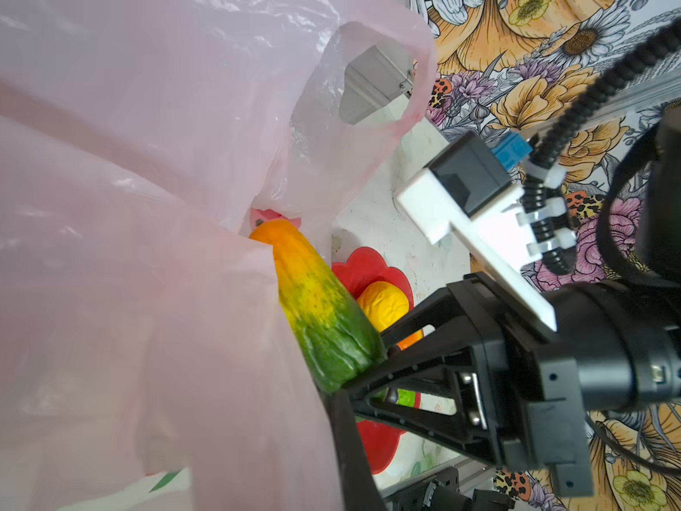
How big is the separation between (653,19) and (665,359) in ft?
2.40

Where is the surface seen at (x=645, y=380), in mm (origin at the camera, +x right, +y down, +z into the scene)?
(133, 51, 129)

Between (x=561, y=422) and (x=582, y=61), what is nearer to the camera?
(x=561, y=422)

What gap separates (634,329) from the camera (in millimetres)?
133

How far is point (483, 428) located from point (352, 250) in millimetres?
302

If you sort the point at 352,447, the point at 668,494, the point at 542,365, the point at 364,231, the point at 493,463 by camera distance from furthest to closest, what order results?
the point at 668,494 > the point at 364,231 > the point at 493,463 > the point at 542,365 > the point at 352,447

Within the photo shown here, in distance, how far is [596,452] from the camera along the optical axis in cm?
60.2

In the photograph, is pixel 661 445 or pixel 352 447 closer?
pixel 352 447

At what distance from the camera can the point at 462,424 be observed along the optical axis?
15.1 centimetres

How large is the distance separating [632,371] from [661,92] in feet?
2.83

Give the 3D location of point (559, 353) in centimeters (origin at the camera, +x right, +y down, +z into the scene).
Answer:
(8.6, 3.6, 11.5)

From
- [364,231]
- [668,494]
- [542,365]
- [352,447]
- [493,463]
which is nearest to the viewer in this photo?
[352,447]

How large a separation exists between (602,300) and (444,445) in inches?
4.15

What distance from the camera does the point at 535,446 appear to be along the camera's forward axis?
0.12 m

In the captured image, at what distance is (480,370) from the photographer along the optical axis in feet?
0.44

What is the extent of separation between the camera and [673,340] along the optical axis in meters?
0.13

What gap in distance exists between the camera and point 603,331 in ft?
0.45

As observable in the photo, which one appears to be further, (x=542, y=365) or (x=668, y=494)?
(x=668, y=494)

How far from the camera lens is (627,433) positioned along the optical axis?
59.1 centimetres

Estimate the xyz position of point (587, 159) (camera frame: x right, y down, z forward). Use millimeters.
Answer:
(612, -223, 717)

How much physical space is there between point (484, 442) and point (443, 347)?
5.2 cm

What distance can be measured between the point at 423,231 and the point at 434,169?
2.7 centimetres

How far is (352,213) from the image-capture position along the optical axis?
0.44 metres
